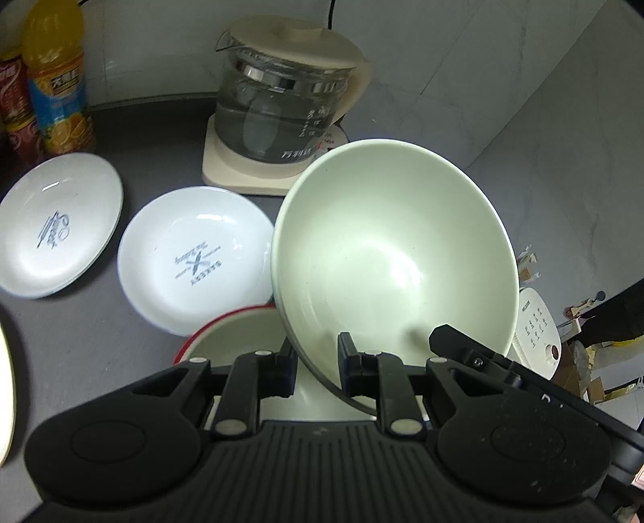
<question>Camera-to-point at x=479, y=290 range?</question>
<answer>roughly 17.1 cm</answer>
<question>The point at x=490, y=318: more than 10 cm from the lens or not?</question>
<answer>yep</answer>
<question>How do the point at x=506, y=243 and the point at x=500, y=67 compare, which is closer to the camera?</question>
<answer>the point at x=506, y=243</answer>
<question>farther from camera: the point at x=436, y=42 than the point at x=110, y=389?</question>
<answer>yep</answer>
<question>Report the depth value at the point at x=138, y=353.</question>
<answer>roughly 24.3 cm</answer>
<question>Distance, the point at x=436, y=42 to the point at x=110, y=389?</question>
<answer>roughly 68.7 cm</answer>
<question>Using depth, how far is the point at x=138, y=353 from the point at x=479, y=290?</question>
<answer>roughly 29.3 cm</answer>
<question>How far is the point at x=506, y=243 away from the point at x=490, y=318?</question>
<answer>roughly 4.7 cm</answer>
